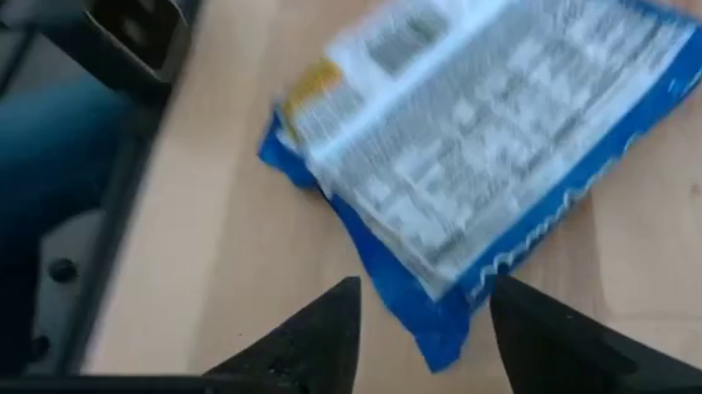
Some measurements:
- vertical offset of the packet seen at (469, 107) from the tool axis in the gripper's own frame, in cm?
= up by 4.4
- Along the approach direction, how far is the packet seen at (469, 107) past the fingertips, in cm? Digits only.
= 4.1
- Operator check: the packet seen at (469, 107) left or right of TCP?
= right
